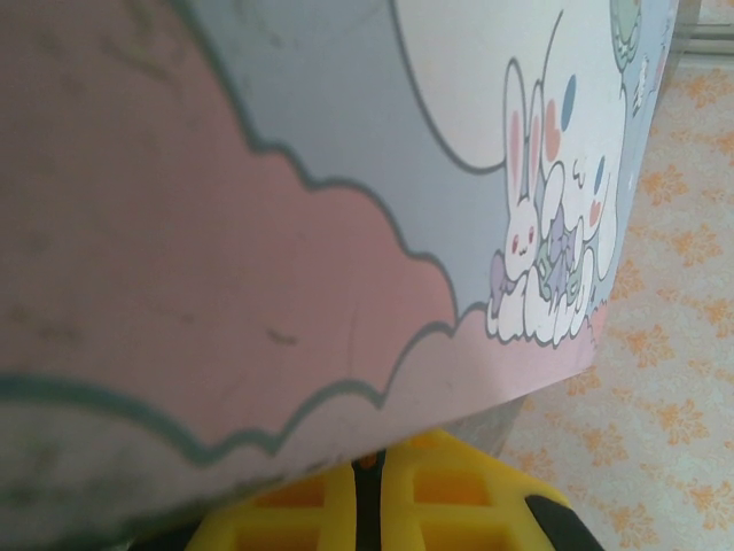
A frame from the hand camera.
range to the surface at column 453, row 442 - 8.0 centimetres
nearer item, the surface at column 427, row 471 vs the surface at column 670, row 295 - the surface at column 427, row 471
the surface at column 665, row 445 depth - 55.0 centimetres
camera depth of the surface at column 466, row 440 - 42.3 centimetres
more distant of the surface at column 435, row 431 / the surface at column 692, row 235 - the surface at column 692, row 235
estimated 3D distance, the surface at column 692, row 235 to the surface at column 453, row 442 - 65.8 centimetres
